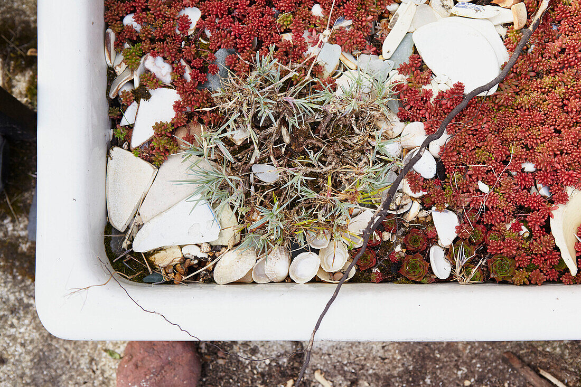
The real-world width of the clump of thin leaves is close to 6.1in.
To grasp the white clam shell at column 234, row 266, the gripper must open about 1.0in.
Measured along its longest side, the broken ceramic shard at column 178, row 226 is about 2.6in.
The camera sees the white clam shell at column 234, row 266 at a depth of 13.6in.
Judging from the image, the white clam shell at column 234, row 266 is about 1.5in long.
